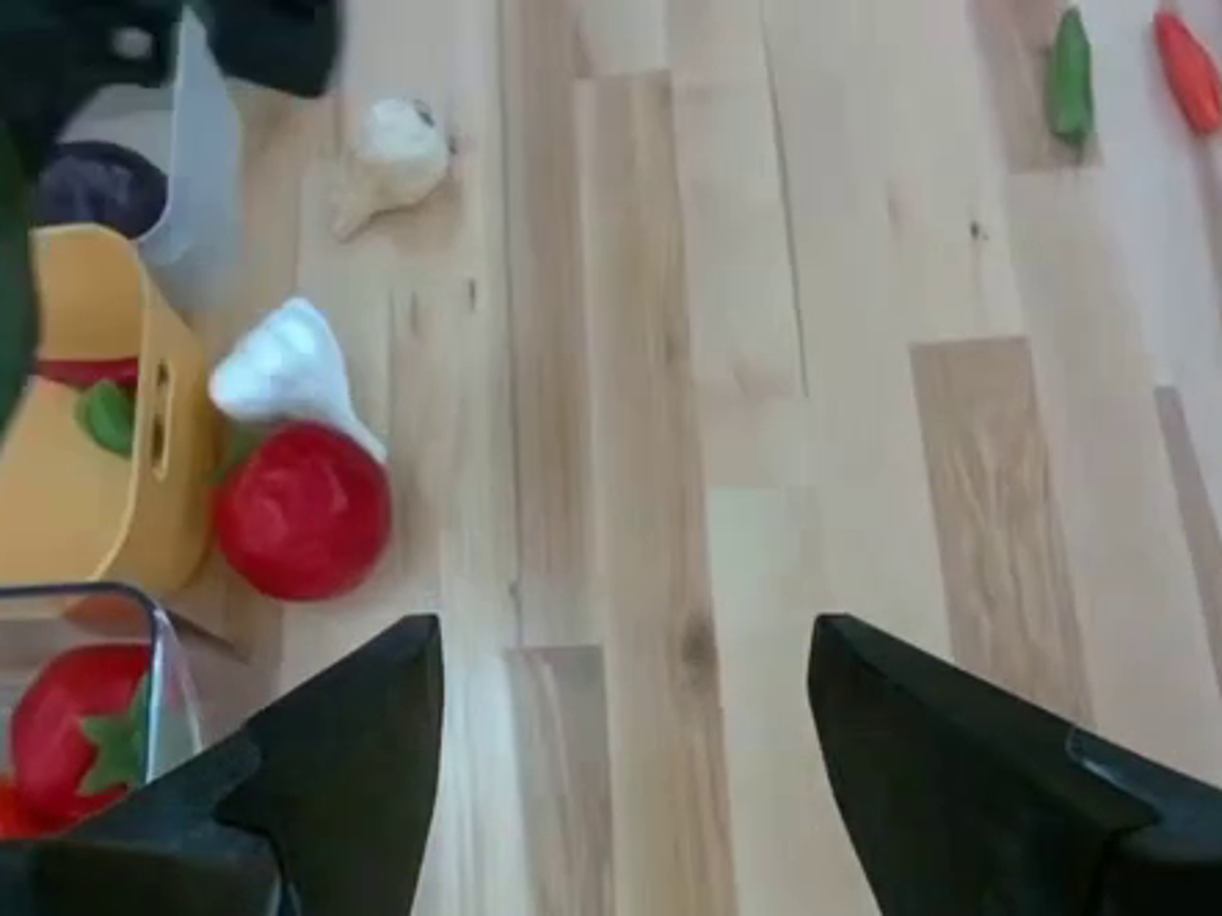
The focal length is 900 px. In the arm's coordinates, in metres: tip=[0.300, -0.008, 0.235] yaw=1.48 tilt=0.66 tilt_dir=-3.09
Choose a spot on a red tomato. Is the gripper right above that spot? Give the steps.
Red tomato: pixel (302, 511)
Spot straight below the gripper: (647, 745)
Offset right in the picture ≈ -0.119 m
Offset up in the picture ≈ 0.079 m
Picture right, in the arm's axes = (cos(yaw), sin(yaw)) = (cos(1.48), sin(1.48)) = (0.091, 0.996)
Picture up, in the arm's axes = (-sin(yaw), cos(yaw)) = (-0.996, 0.091)
Move = offset right × picture right + offset up × picture up = -0.119 × (0.091, 0.996) + 0.079 × (-0.996, 0.091) = (-0.090, -0.111) m
Goal = tip + move = (0.300, -0.008) + (-0.090, -0.111) = (0.210, -0.119) m
Length of the move = √((-0.090)² + (-0.111)²) = 0.143 m
Lined up (within 0.02 m)? 0.143 ≥ 0.02, so no
